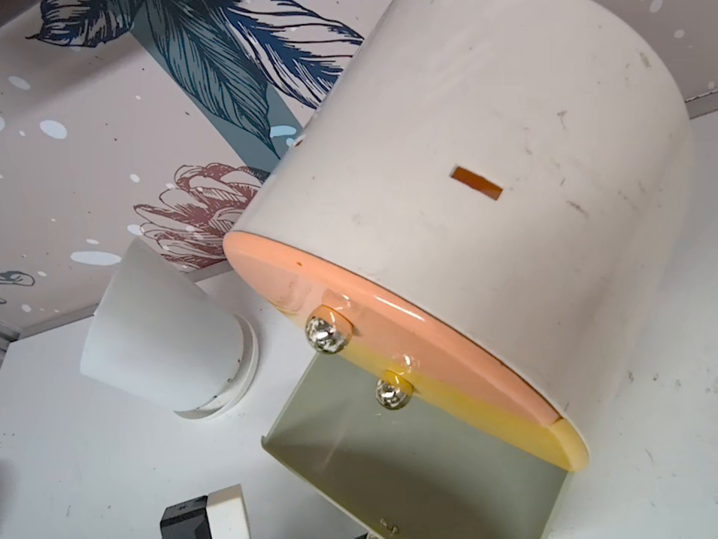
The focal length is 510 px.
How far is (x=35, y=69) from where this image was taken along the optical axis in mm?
548

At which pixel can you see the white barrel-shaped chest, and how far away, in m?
[488,151], 0.215 m

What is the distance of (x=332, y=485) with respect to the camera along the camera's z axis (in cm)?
35.5

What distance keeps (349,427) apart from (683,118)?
0.284 meters

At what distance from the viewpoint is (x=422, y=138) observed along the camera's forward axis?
0.740 ft

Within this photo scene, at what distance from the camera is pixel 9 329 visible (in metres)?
0.887

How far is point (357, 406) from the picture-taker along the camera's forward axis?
38.5 centimetres

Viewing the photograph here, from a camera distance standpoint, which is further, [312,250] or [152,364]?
[152,364]

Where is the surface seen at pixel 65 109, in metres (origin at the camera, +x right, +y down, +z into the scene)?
(-0.288, -0.146, 0.579)

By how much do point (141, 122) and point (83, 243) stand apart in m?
0.228

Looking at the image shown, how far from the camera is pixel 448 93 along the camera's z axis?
0.233 m

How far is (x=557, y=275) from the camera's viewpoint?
20.0 centimetres

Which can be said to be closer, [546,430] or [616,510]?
[546,430]

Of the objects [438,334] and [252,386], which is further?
[252,386]

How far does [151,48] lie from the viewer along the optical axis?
0.522 metres

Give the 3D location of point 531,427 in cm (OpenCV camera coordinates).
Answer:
(8.1, 6.8, 22.1)

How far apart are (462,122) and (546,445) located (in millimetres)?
150

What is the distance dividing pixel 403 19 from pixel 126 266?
293 mm
